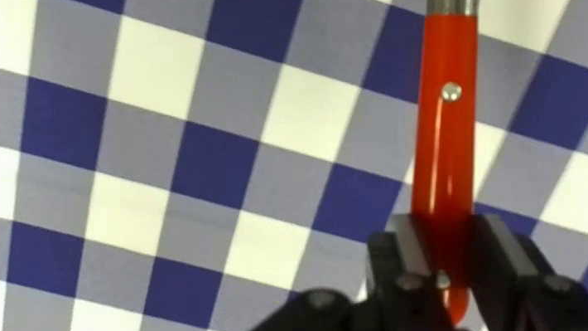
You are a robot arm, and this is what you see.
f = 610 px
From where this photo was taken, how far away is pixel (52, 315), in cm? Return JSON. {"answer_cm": 38.5}
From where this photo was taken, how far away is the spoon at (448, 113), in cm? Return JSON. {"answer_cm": 15.8}
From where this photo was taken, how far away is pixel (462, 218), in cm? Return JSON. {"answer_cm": 16.1}
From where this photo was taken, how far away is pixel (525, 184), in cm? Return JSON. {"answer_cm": 32.9}
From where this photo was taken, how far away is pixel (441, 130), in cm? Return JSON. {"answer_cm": 15.8}
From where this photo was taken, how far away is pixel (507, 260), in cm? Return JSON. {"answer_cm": 13.8}
